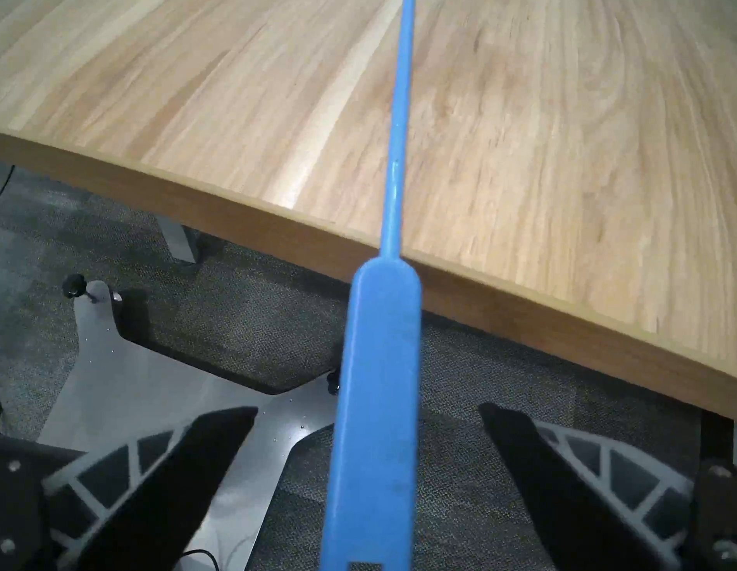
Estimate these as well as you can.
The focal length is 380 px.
Looking at this photo, would you say the spot at (476,547) is nearer to the camera than the spot at (334,322)?
Yes.
Need to know the nearer one: the spot at (682,345) or the spot at (30,144). Tell me briefly.
The spot at (682,345).
Is the spot at (615,382) more distant from the camera than 200 cm?
No.
what depth is the spot at (465,366) at
Round it. Tell me briefly.
Somewhere near 87 cm.
How far does the camera sit from the spot at (111,379)? Round it. Tell me briefly.
Looks like 76 cm.
